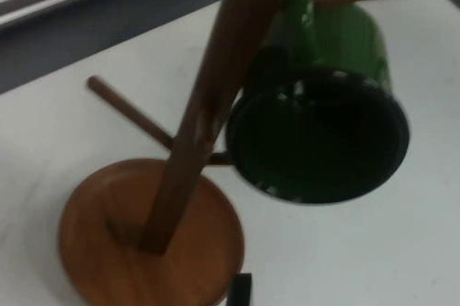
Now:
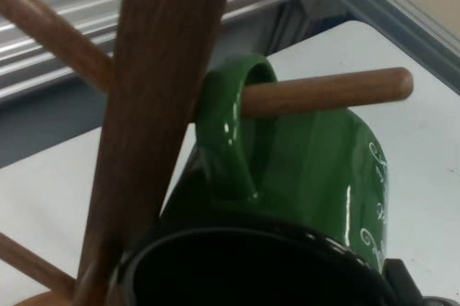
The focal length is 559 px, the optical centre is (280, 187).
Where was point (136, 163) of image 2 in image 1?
[241, 37]
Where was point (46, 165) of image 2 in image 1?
[109, 62]
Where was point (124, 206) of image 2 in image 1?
[227, 68]
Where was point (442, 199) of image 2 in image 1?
[439, 104]
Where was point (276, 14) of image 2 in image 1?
out of view
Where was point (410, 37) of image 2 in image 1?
out of view
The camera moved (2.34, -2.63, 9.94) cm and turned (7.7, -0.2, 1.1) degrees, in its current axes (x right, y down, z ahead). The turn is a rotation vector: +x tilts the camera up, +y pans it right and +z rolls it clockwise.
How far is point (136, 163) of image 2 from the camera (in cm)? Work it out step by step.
Same point in image 1: (241, 37)
Lens distortion: small
Corrected for the turn = (241, 37) rotated by (-7.7, 0.2, -1.1) degrees = (242, 116)
Shift in x = 242 - 136 = 106 px
Pixels from centre = 242 - 280 = -38 px
Depth = (focal length · move right - pixels from centre · move ahead) / shift = (559 · 2.34 - (-38) · 9.94) / 106 = (1308.06 - (-377.72)) / 106 = 1685.78 / 106 = 15.9 cm
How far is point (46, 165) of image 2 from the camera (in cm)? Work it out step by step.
Same point in image 1: (109, 62)
Lens distortion: small
Corrected for the turn = (109, 62) rotated by (-7.7, 0.2, -1.1) degrees = (113, 142)
Shift in x = 113 - 46 = 67 px
Pixels from centre = 113 - 280 = -167 px
Depth = (focal length · move right - pixels from centre · move ahead) / shift = (559 · 2.34 - (-167) · 9.94) / 67 = (1308.06 - (-1659.98)) / 67 = 2968.04 / 67 = 44.3 cm
